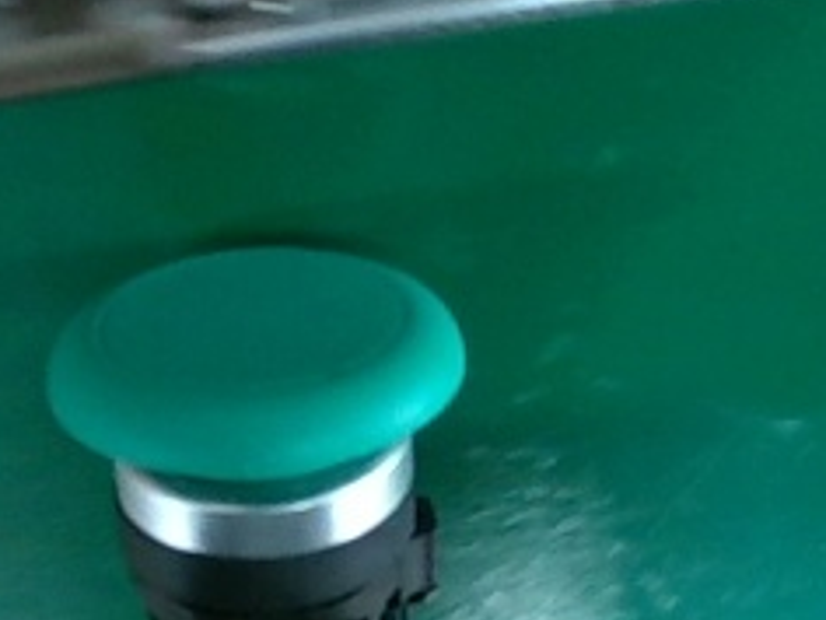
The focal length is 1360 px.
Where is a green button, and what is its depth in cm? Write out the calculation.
Position in the image: (246, 362)
Edges: (50, 366), (463, 366)
Size in the image = 463 − 50 = 413 px
True size ≈ 3.9 cm
Depth = focal length × true size ÷ size in the image = 1360 × 3.9 ÷ 413 = 12.8 cm
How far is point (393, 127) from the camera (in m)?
0.141
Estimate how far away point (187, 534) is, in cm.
12.5
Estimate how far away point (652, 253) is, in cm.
15.1
